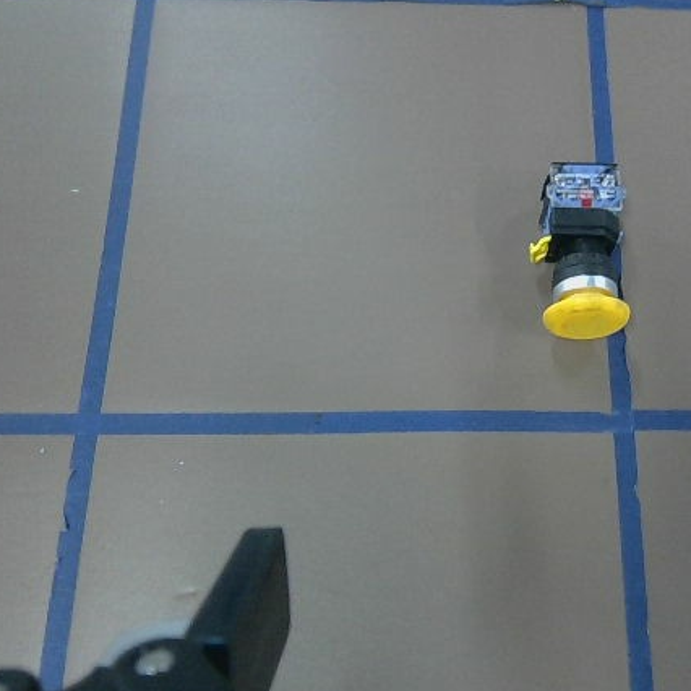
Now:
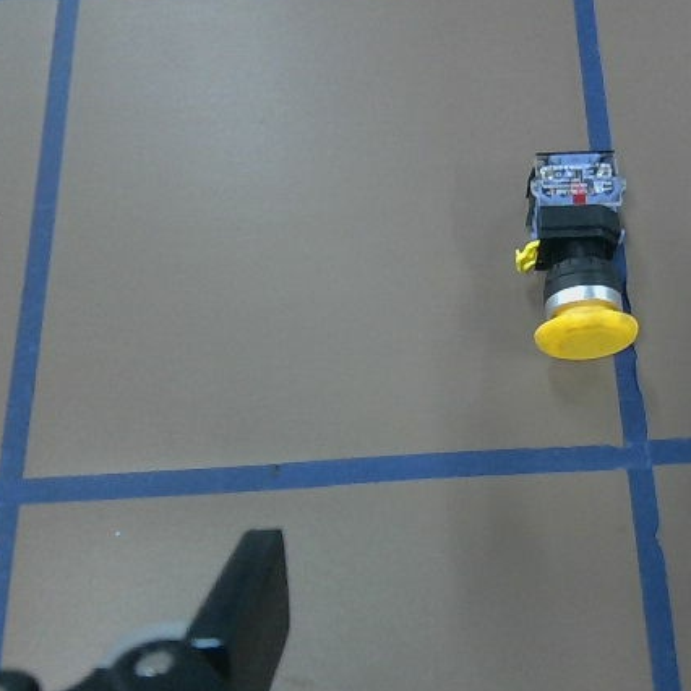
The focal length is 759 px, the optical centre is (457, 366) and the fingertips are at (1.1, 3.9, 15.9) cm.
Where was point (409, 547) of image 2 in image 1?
[428, 488]
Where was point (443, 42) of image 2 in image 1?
[474, 62]
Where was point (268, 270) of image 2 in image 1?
[316, 248]
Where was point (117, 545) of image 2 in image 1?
[181, 473]
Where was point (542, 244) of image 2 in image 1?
[553, 239]
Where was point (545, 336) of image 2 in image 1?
[552, 316]
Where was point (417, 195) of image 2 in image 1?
[447, 191]
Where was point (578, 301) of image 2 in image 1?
[581, 288]
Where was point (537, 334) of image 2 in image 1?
[545, 315]
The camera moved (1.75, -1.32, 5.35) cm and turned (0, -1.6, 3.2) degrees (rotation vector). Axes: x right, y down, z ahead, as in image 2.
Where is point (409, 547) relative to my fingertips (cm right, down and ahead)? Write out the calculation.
Match in image 1: (428, 488)
Lens distortion: small
With the camera's turn undone = (428, 488) rotated by (0, 1.6, -3.2) degrees = (456, 489)
Shift in y = 489 - 547 = -58 px
Pixels from centre = 489 - 366 = 123 px
Depth = (focal length * move down - pixels from centre * move ahead) / shift = (759 * (-1.32) - 123 * 5.35) / (-58) = (-1001.88 - 658.05) / (-58) = -1659.93 / (-58) = 28.6 cm
Right of the camera = (x - centre x) * depth / focal length = (409 - 457) * 28.6 / 759 = -1.8 cm
Down from the camera = (y - centre y) * depth / focal length = (547 - 366) * 28.6 / 759 = 6.8 cm
Offset = (right, down, depth) - fingertips = (-1.8, 6.8, 28.6) - (1.1, 3.9, 15.9) = (-2.9, 2.9, 12.7) cm
Between the fingers? no
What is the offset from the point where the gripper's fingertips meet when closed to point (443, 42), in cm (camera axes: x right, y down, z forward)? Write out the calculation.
Match in image 1: (474, 62)
Lens distortion: small
With the camera's turn undone = (474, 62) rotated by (0, 1.6, -3.2) degrees = (478, 61)
Shift in x = 478 - 443 = 35 px
Pixels from centre = 478 - 457 = 21 px
Depth = (focal length * move right - pixels from centre * move ahead) / shift = (759 * 1.75 - 21 * 5.35) / 35 = (1328.25 - 112.35) / 35 = 1215.9 / 35 = 34.7 cm
Right of the camera = (x - centre x) * depth / focal length = (443 - 457) * 34.7 / 759 = -0.6 cm
Down from the camera = (y - centre y) * depth / focal length = (42 - 366) * 34.7 / 759 = -14.8 cm
Offset = (right, down, depth) - fingertips = (-0.6, -14.8, 34.7) - (1.1, 3.9, 15.9) = (-1.7, -18.7, 18.8) cm
Between the fingers? no
